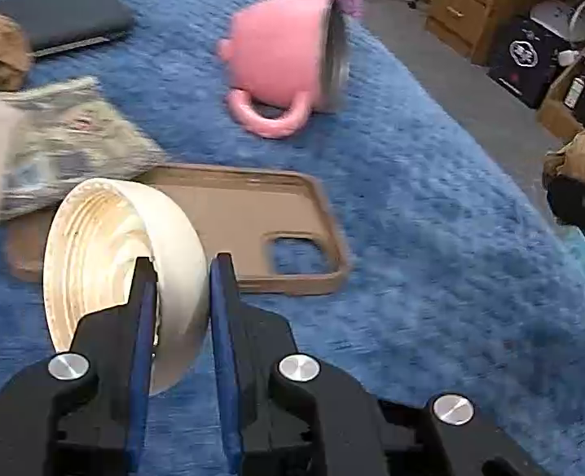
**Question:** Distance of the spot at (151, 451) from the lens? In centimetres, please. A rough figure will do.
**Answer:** 15 centimetres

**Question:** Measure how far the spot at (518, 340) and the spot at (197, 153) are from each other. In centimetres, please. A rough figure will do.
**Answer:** 20 centimetres

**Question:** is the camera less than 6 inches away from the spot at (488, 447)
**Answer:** yep

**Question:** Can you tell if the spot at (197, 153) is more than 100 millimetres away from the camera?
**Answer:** yep

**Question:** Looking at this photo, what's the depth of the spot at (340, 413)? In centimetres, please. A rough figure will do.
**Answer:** 7 centimetres

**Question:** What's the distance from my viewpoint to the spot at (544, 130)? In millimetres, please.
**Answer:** 1750 millimetres

